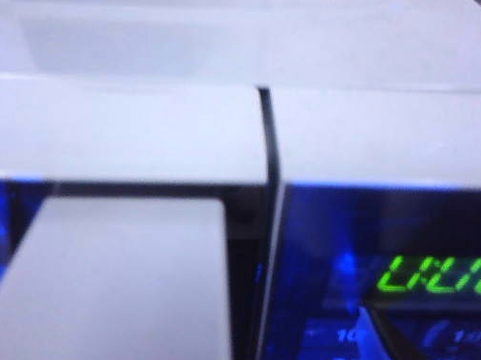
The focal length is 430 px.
In the tool frame, the green display at <434, 274> is offset from the fingertips by 2.0 inches right, 0.3 inches up and 0.1 inches forward.
